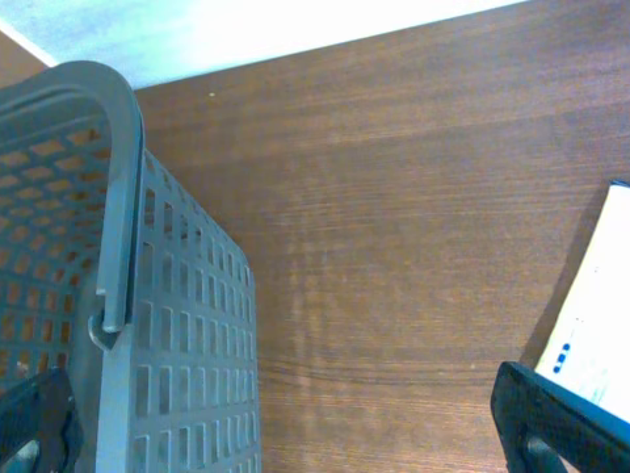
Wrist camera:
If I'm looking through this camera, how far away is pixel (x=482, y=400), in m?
0.392 m
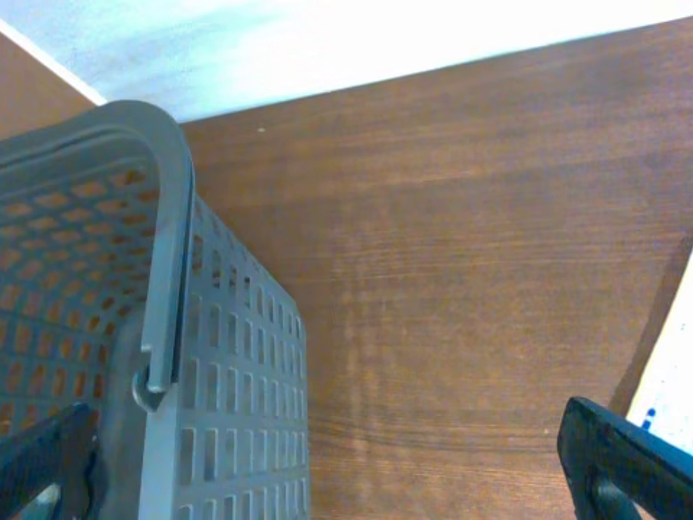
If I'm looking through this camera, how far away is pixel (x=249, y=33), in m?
0.537 m
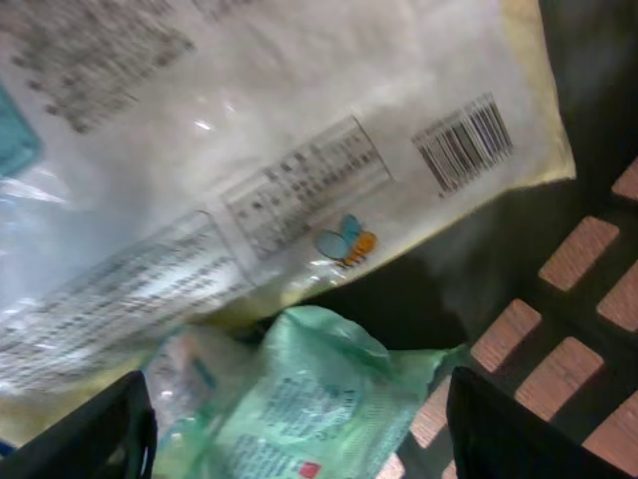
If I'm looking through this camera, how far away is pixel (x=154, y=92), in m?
0.103 m
